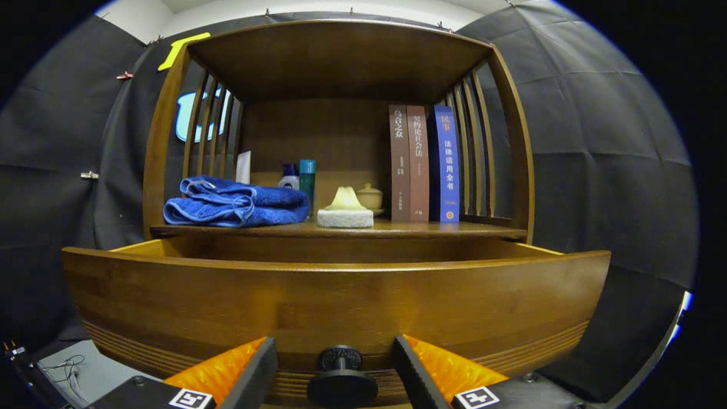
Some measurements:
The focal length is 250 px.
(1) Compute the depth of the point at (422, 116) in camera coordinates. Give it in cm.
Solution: That's 47.4 centimeters.
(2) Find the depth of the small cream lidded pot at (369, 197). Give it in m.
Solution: 0.529 meters or so.
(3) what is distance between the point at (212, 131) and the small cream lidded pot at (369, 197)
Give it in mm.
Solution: About 374 millimeters apart.
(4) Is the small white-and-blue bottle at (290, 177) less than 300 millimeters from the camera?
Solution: nope
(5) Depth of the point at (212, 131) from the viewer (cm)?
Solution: That's 44.3 centimeters.
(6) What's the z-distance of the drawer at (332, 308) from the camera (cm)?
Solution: Its depth is about 13.0 centimeters.
